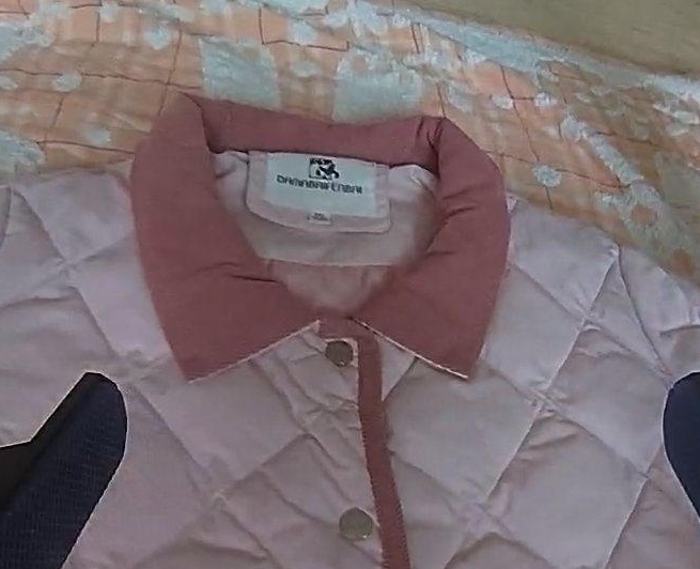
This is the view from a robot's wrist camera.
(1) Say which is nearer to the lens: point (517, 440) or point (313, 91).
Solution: point (517, 440)
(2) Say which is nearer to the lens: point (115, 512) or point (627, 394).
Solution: point (115, 512)
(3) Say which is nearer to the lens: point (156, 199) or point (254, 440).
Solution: point (254, 440)
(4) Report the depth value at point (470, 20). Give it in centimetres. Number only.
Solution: 64
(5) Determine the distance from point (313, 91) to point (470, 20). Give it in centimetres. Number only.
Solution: 23
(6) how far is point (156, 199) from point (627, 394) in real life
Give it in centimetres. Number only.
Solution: 30
